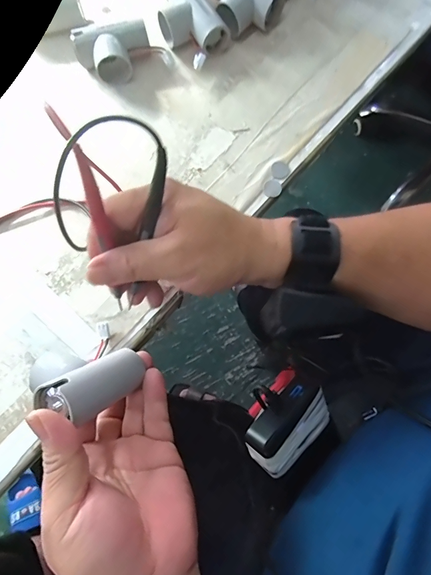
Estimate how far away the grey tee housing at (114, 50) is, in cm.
38.6
